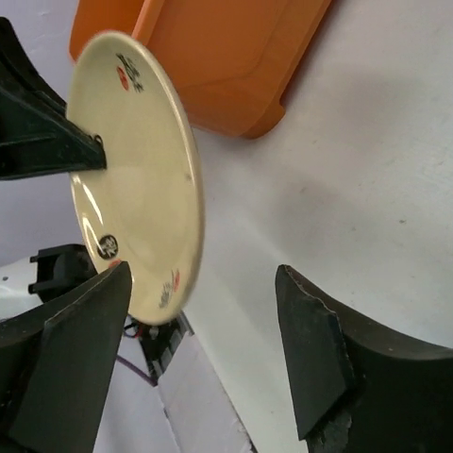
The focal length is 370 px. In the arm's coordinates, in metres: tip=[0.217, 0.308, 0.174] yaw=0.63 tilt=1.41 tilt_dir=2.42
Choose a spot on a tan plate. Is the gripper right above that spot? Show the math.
Tan plate: pixel (139, 208)
Where the gripper would land: (406, 317)
Gap right in the picture ~ -0.069 m
Gap up in the picture ~ 0.058 m
Picture right, in the arm's axes = (cos(yaw), sin(yaw)) = (cos(0.63), sin(0.63)) = (0.808, 0.589)
Picture up, in the arm's axes = (-sin(yaw), cos(yaw)) = (-0.589, 0.808)
Move = gap right * picture right + gap up * picture up = -0.069 * (0.808, 0.589) + 0.058 * (-0.589, 0.808) = (-0.090, 0.006) m
Target = tip + move = (0.217, 0.308) + (-0.090, 0.006) = (0.127, 0.314) m
Length of the move = sqrt((-0.090)**2 + 0.006**2) = 0.090 m
Lined up (within 0.02 m)? 0.090 >= 0.02, so no
